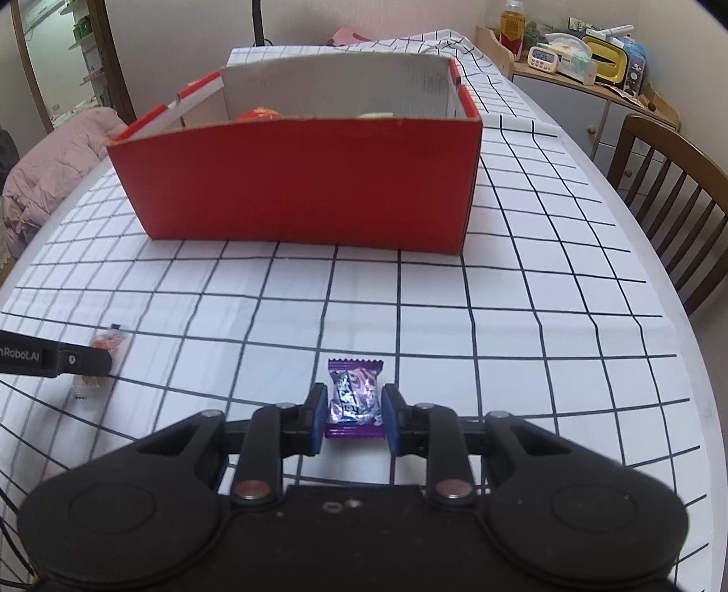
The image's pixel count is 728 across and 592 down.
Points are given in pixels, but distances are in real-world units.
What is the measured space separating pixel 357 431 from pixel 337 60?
1.211ft

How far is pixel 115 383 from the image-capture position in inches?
7.28

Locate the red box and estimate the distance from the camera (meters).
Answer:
(307, 182), 0.212 meters

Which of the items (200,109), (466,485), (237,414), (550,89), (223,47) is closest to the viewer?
(466,485)

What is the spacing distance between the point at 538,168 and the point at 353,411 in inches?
13.78

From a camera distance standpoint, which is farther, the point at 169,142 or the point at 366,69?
the point at 366,69

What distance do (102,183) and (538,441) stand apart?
574 millimetres

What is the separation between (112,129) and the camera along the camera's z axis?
810 mm

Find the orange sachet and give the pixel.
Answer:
(105, 343)

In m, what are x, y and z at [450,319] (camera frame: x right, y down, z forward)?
(0.055, 0.015, 0.214)

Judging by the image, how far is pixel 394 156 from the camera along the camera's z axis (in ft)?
0.617

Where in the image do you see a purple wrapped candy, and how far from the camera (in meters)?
(354, 396), 0.147 meters

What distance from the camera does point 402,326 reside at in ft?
0.693

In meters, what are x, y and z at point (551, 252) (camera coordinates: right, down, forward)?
(0.155, -0.037, 0.252)

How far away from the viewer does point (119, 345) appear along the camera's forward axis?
0.673 feet

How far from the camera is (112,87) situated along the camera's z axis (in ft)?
5.918

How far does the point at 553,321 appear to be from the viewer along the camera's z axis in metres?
0.209

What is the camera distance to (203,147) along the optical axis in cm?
19.5

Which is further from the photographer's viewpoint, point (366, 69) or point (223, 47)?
point (223, 47)

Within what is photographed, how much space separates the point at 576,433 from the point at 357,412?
131 mm
